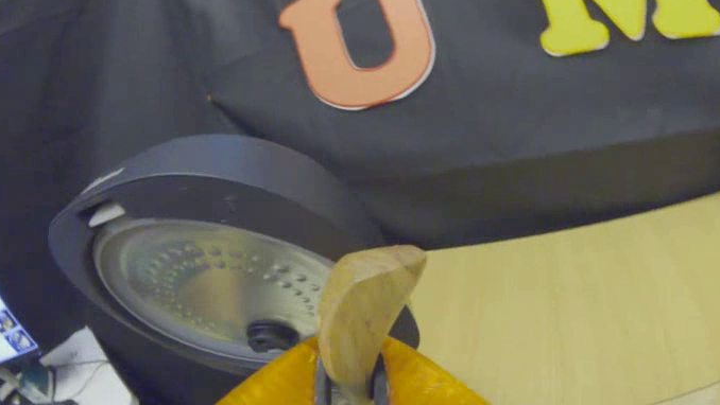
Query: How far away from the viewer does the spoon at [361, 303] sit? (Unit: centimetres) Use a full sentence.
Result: Seen from the camera, the spoon at [361, 303] lies at a depth of 9 centimetres.
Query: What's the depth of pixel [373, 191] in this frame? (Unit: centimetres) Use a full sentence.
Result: Pixel [373, 191] lies at roughly 78 centimetres from the camera.
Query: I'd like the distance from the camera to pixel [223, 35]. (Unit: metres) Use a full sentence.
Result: Pixel [223, 35] has a depth from the camera of 0.72 metres.
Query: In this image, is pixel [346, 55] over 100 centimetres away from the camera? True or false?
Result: false
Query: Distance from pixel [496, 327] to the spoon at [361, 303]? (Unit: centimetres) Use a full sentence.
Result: The distance from the spoon at [361, 303] to pixel [496, 327] is 43 centimetres.
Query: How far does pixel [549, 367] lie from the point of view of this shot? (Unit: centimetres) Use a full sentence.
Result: Pixel [549, 367] is at a depth of 33 centimetres.
